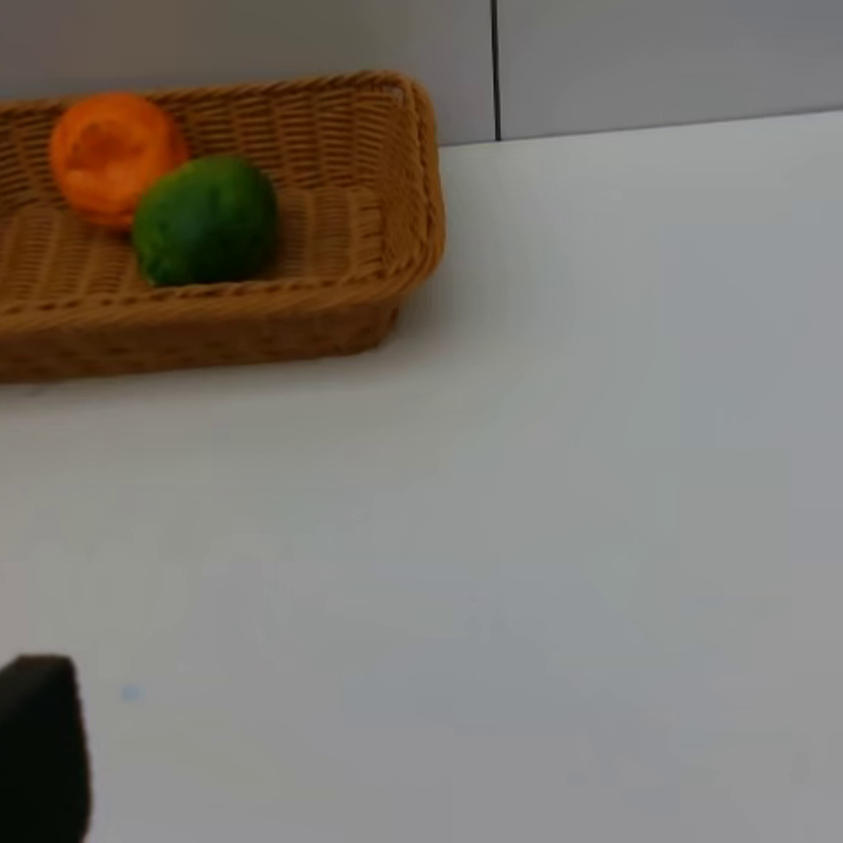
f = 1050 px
the tan basket at column 157, row 334 distance from fingertips ... 418 mm.
